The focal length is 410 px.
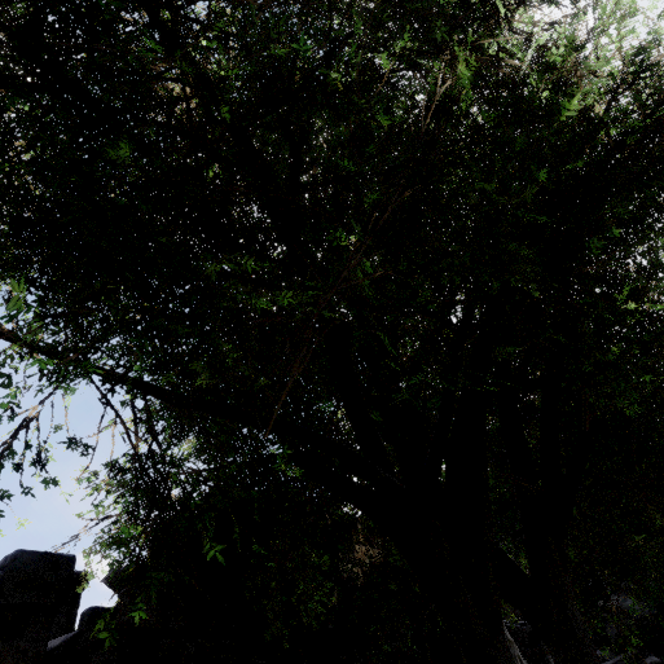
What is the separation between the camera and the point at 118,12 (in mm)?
2400

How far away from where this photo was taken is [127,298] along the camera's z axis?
8.78 ft

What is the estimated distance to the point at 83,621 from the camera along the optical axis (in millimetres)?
4555

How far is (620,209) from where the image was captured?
3.73 metres

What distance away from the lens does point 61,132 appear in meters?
2.47

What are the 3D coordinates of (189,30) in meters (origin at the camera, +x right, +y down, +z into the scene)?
(-0.81, -1.77, 2.47)

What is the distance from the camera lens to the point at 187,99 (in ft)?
8.83

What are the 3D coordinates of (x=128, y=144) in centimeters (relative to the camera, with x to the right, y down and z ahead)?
(-114, -107, 245)

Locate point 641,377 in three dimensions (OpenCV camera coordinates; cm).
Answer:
(385, 56, 482)

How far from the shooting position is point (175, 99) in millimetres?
2508

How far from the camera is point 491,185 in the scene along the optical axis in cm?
249

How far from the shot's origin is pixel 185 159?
271 cm
